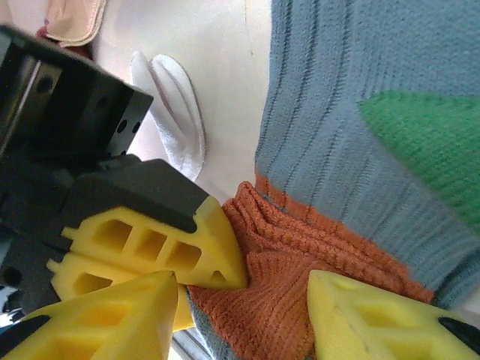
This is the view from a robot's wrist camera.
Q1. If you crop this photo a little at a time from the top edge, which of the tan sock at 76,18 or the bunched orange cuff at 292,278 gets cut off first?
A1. the tan sock

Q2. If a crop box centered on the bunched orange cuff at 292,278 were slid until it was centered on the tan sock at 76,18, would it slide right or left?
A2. left

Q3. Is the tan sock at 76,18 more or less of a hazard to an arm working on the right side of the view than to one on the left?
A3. less

